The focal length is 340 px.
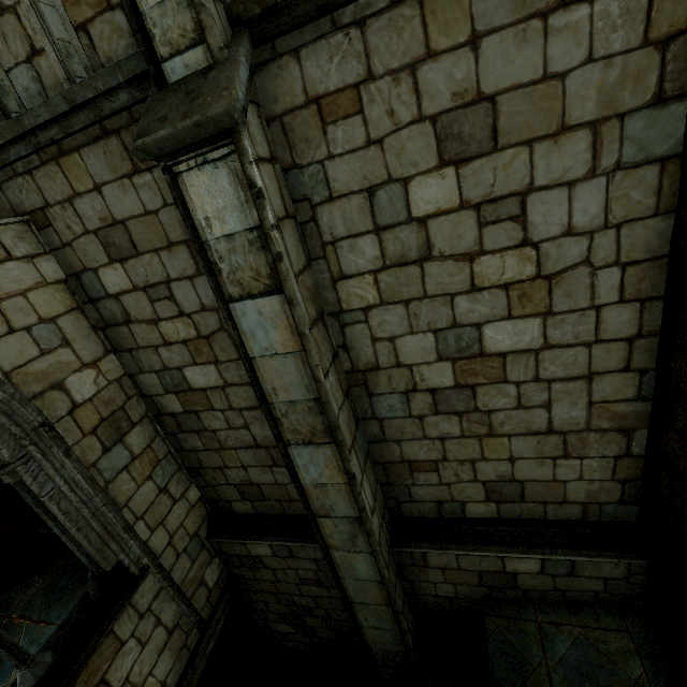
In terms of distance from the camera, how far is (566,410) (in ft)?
12.0

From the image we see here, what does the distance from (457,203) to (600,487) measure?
368 centimetres

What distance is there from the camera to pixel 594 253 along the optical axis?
291 centimetres

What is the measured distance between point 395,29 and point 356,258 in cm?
172

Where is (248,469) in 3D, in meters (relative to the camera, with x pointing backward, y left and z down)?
(-5.29, 1.46, 1.94)

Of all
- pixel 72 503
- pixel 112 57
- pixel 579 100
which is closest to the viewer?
pixel 579 100

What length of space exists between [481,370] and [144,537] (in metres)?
5.03

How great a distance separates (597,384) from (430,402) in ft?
5.39

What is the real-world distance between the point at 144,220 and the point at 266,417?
249 cm

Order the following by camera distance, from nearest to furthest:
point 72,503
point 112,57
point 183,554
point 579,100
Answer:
point 579,100 → point 112,57 → point 72,503 → point 183,554

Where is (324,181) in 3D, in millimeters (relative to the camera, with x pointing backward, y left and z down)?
(-3123, 171, -1469)

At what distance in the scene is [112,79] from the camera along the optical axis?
118 inches

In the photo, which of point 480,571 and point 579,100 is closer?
point 579,100

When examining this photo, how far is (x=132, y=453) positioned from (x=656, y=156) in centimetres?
644

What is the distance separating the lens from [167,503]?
5.24 meters

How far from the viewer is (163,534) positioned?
16.8 ft

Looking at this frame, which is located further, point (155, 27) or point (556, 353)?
point (556, 353)

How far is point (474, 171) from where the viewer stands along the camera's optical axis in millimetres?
2820

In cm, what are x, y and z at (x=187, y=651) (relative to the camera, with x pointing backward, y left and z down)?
(-521, 237, 467)

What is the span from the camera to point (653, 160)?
8.36 feet

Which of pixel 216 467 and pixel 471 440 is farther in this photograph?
pixel 216 467

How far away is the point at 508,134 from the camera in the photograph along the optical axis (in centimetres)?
266

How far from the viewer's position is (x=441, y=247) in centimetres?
316
